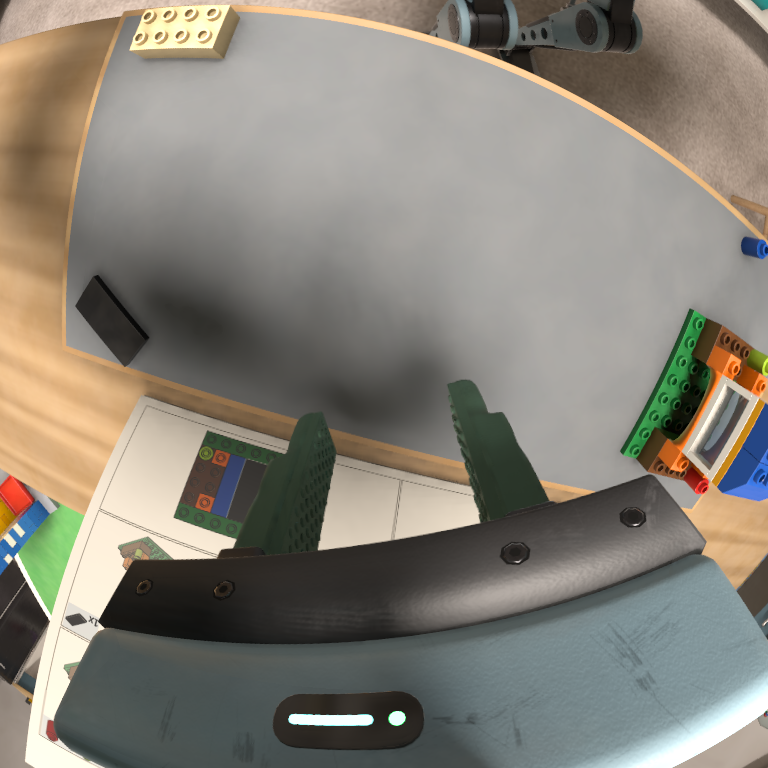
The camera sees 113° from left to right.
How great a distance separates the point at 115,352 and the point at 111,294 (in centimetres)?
4.2

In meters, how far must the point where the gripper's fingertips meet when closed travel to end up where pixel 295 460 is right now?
0.046

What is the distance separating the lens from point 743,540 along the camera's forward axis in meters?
0.358

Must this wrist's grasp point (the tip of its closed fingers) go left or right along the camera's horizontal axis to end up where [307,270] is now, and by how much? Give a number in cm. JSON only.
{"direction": "left", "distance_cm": 4.8}

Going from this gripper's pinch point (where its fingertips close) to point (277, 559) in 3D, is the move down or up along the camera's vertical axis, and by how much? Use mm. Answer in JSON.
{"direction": "down", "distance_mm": 18}

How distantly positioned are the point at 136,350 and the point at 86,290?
61 mm

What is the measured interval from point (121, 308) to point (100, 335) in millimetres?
30

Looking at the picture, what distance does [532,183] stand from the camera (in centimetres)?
19.9

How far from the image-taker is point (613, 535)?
0.050m

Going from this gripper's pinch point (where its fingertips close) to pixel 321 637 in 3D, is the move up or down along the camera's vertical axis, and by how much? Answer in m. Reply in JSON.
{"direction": "down", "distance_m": 0.023}

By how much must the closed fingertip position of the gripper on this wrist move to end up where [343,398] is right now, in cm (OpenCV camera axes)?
(-2.9, -0.4, 10.4)

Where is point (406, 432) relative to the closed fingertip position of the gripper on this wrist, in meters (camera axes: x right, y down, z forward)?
(0.013, 0.020, 0.115)

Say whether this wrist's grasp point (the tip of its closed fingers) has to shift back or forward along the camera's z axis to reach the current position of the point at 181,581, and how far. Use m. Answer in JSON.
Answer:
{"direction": "back", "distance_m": 0.090}

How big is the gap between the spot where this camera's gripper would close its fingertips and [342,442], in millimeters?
136

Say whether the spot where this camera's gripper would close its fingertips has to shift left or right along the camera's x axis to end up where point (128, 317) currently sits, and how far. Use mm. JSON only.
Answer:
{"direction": "left", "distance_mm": 180}

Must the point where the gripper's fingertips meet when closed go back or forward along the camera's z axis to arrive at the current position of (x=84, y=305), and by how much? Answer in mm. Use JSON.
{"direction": "forward", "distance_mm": 69}

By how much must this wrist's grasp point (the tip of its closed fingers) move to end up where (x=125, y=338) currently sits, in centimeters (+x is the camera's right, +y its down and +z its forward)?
(-18.4, -4.6, 8.0)

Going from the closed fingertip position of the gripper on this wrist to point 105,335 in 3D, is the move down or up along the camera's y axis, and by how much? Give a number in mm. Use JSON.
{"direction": "up", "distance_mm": 49}

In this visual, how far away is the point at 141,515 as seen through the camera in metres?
0.214

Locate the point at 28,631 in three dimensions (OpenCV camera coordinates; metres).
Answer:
(-2.485, 1.730, 1.503)
